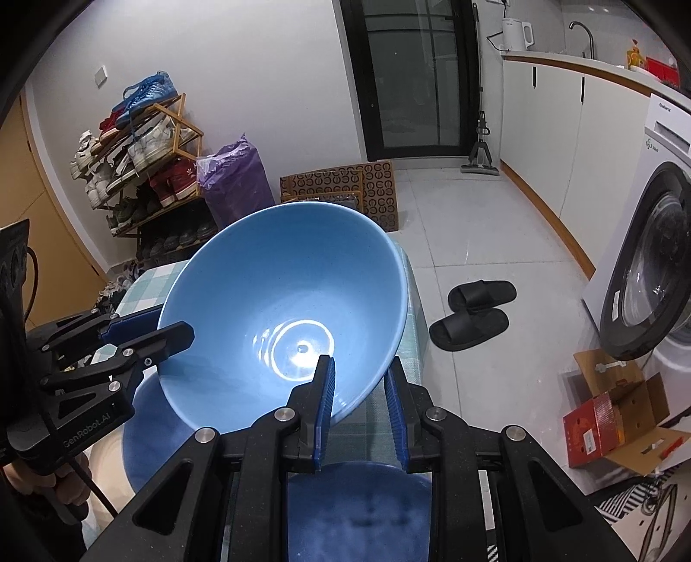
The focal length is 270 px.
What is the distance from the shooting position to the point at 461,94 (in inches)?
47.34

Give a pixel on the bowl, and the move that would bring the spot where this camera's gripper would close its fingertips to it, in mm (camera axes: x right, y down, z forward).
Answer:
(280, 281), offset (-67, -52, 90)

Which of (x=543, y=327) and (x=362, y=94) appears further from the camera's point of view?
(x=362, y=94)

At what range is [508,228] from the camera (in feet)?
3.65

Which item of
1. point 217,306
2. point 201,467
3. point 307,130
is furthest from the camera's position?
point 307,130

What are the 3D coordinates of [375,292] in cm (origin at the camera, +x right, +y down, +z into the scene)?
(1.2, -0.5, 17.4)

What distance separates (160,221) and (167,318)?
4.361ft

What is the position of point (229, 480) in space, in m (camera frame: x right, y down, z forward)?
(-0.040, 0.056, 0.061)

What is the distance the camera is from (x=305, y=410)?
81 millimetres

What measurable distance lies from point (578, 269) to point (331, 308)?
121.2 cm

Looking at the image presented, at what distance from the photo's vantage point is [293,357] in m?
0.21

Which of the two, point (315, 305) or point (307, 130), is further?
point (307, 130)

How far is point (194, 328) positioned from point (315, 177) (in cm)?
100.9

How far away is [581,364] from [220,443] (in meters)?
0.78

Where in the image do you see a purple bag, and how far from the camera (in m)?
(233, 182), 0.791 m

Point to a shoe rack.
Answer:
(138,160)

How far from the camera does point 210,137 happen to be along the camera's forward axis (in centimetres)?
86.1

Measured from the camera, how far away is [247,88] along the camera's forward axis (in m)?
0.73

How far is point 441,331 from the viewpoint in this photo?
2.595ft

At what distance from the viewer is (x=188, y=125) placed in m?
0.73
